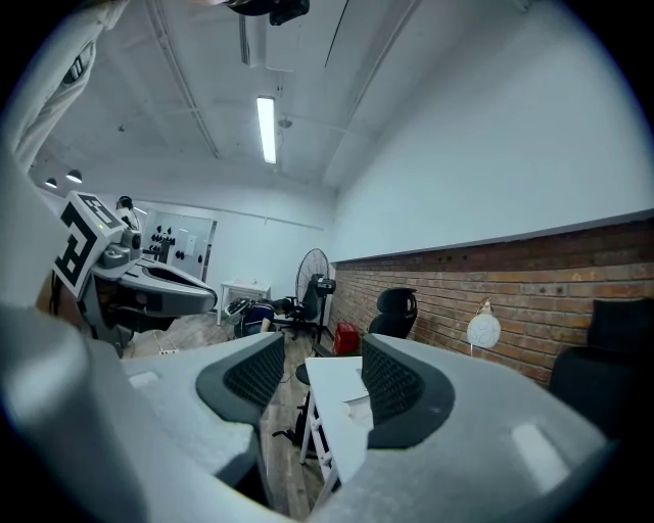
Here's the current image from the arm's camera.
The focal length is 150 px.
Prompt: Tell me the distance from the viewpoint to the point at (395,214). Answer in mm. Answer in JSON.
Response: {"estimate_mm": 1289}

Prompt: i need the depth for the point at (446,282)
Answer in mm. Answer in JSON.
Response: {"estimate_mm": 856}

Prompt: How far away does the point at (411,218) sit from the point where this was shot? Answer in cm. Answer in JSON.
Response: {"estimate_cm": 109.1}

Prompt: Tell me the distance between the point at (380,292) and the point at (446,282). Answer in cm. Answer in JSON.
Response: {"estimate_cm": 76.6}

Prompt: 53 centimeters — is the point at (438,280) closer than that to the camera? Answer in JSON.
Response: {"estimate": false}

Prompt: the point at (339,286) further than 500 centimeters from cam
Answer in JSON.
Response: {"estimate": false}

